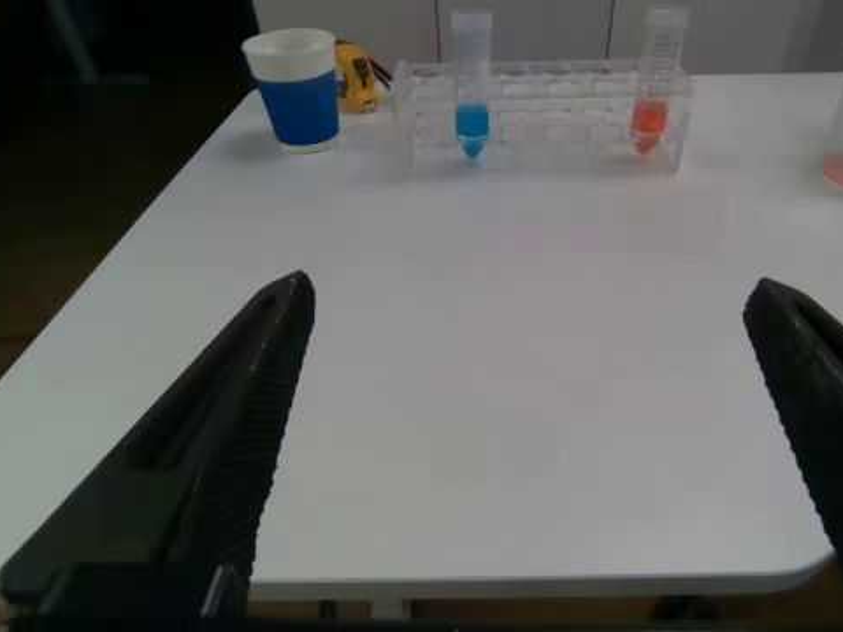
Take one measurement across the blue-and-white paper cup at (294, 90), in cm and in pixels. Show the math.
Physical span ~ 6.4 cm
Opposite edges: (261, 92), (336, 88)
Span in the image = sqrt((336 - 261)**2 + (92 - 88)**2) = 75 px
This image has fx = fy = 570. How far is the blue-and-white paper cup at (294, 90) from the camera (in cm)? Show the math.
Distance from the camera = focal length * physical span / span in the image = 570 * 6.4 / 75 = 48.6 cm
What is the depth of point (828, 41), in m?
1.145
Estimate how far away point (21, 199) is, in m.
2.046
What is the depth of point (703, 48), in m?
1.171
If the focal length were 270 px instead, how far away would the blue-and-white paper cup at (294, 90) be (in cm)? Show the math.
Distance from the camera = focal length * physical span / span in the image = 270 * 6.4 / 75 = 23.0 cm
